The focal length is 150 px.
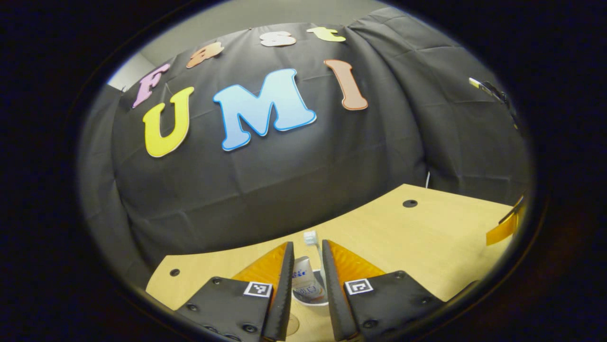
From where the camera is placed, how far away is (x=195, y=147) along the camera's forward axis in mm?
499

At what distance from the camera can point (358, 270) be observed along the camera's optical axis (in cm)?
8.1

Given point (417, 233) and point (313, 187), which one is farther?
point (313, 187)

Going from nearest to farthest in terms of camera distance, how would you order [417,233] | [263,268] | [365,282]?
[365,282]
[263,268]
[417,233]

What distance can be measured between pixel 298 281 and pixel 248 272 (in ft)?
0.20

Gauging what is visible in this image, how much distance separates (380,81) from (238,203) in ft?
3.26

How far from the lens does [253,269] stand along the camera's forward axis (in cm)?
8.7

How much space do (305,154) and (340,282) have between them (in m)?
0.54

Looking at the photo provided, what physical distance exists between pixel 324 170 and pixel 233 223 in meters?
0.44

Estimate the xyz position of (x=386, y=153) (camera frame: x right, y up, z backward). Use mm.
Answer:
(401, 114, -647)

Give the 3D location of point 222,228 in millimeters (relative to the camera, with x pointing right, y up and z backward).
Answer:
(-330, -248, -521)

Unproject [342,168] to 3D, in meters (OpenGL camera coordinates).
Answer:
(0.163, 0.029, -0.616)

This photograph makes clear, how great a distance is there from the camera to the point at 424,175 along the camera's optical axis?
2.303 feet

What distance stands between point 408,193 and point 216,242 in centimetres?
85.3

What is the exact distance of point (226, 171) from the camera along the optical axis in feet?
1.74

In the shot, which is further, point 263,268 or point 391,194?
point 391,194

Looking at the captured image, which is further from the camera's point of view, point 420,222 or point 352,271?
point 420,222

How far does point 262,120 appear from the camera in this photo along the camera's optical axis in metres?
0.55

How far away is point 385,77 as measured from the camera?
0.62 metres

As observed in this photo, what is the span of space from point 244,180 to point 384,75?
3.249ft

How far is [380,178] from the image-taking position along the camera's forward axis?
0.65m

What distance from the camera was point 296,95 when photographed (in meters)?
0.57

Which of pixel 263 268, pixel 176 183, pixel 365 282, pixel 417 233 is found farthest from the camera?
pixel 176 183
